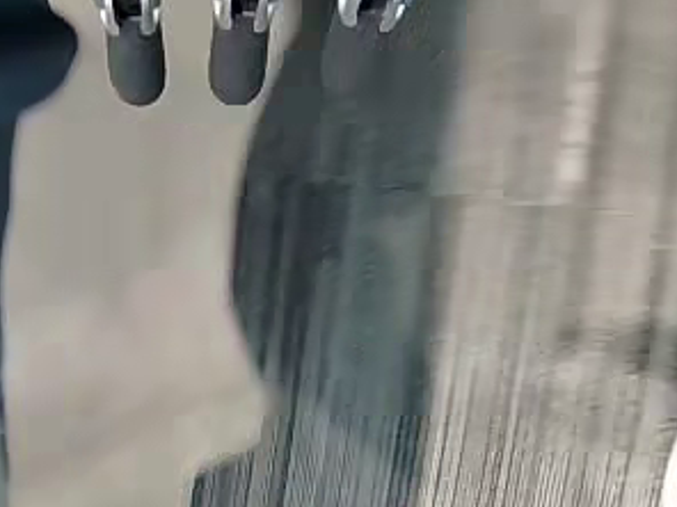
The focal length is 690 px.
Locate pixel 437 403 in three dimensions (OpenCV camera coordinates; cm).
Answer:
(8.1, 12.7, 61.6)

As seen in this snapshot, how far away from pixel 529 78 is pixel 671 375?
0.245m

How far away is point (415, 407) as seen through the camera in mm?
624

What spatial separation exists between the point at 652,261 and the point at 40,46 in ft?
1.859

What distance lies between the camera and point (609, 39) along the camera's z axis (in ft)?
1.866

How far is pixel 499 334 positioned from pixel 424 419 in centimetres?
9.8

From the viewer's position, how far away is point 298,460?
2.195ft

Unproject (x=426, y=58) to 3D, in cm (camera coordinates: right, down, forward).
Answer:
(7.0, -16.3, 60.7)

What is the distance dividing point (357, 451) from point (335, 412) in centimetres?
4.0

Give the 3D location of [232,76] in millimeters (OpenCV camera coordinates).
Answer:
(-27, -45, 174)

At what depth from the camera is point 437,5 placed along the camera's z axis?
0.603 metres

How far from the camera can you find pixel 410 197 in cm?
61.5

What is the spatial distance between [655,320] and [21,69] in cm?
57.3

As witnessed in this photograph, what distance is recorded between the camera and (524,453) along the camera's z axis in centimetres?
59.6

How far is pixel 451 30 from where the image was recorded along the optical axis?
60.0 centimetres

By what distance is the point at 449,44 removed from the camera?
60.0 cm

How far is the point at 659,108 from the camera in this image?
561 mm

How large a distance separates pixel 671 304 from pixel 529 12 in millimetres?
244
